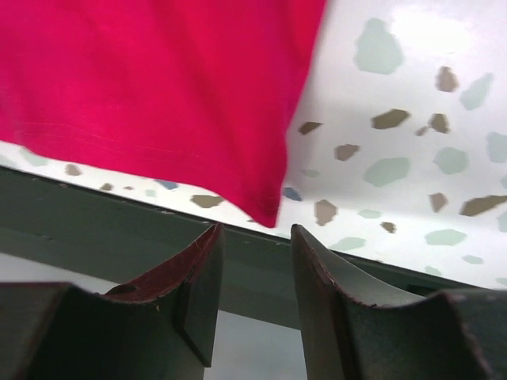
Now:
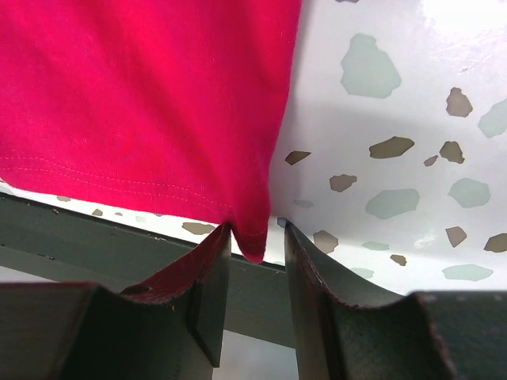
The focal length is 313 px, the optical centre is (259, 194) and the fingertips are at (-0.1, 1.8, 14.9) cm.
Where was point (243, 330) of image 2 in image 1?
[238, 309]
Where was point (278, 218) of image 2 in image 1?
[285, 189]
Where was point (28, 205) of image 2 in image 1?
[34, 180]
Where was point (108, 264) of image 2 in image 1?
[109, 242]
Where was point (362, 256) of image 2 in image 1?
[357, 225]
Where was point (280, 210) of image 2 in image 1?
[289, 179]
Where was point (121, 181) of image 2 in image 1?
[145, 148]
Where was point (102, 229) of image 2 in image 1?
[109, 204]
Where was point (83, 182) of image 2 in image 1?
[107, 149]
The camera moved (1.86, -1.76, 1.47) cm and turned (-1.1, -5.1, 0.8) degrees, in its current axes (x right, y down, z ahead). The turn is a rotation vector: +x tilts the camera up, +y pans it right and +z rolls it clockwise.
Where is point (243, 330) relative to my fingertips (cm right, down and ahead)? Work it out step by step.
Same point in image 1: (238, 309)
Lens distortion: small
Corrected for the turn = (238, 309) rotated by (1.1, 5.1, -0.8) degrees = (267, 302)
Shift in y = 302 − 330 = -28 px
Pixels from centre = 302 − 194 = 108 px
Depth = (focal length × move down − pixels from centre × move ahead) ÷ shift = (313 × (-1.76) − 108 × 1.47) ÷ (-28) = (-550.88 − 158.76) ÷ (-28) = -709.64 ÷ (-28) = 25.3 cm
Right of the camera = (x − centre x) × depth ÷ focal length = (243 − 259) × 25.3 ÷ 313 = -1.3 cm
Down from the camera = (y − centre y) × depth ÷ focal length = (330 − 194) × 25.3 ÷ 313 = 11.0 cm
From the fingertips = (right, down, depth) − fingertips = (-1.3, 11.0, 25.3) − (-0.1, 1.8, 14.9) = (-1.2, 9.2, 10.4) cm
Between the fingers? no
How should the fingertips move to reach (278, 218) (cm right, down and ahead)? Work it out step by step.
Same point in image 1: (285, 189)
Lens distortion: small
Corrected for the turn = (285, 189) rotated by (1.1, 5.1, -0.8) degrees = (313, 182)
Shift in y = 182 − 218 = -36 px
Pixels from centre = 182 − 194 = -12 px
Depth = (focal length × move down − pixels from centre × move ahead) ÷ shift = (313 × (-1.76) − (-12) × 1.47) ÷ (-36) = (-550.88 − (-17.64)) ÷ (-36) = -533.24 ÷ (-36) = 14.8 cm
Right of the camera = (x − centre x) × depth ÷ focal length = (278 − 259) × 14.8 ÷ 313 = 0.9 cm
Down from the camera = (y − centre y) × depth ÷ focal length = (218 − 194) × 14.8 ÷ 313 = 1.1 cm
From the fingertips = (right, down, depth) − fingertips = (0.9, 1.1, 14.8) − (-0.1, 1.8, 14.9) = (1.0, -0.7, -0.1) cm
Between the fingers? yes
